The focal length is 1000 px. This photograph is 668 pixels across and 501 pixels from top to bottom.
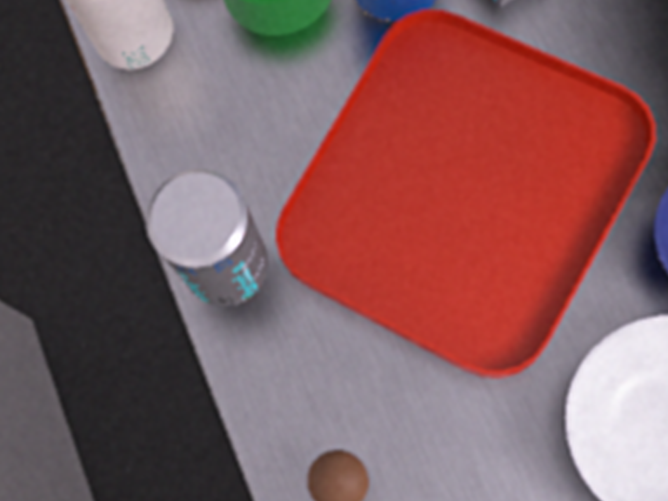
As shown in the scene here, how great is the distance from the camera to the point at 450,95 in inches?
30.56

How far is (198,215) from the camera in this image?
635 mm

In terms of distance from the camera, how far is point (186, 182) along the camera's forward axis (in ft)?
2.106

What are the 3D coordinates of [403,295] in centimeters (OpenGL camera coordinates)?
(4.9, -3.3, -73.5)

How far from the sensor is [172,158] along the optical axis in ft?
2.555

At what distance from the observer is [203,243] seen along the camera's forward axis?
0.630 m

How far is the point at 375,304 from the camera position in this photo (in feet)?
2.410

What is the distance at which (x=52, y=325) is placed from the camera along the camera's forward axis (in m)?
1.657

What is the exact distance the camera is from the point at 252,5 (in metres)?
0.762

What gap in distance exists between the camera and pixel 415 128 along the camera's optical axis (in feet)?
2.528
